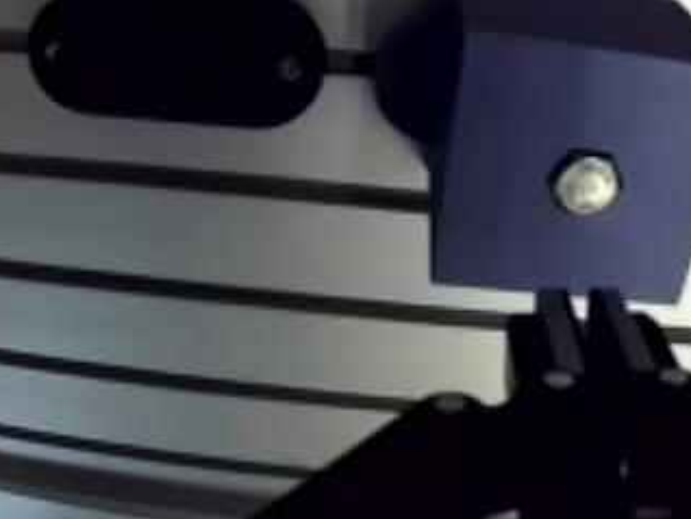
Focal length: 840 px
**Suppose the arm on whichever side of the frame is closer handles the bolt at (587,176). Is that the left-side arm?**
no

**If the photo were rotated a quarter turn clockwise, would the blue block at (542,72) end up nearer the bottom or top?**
bottom

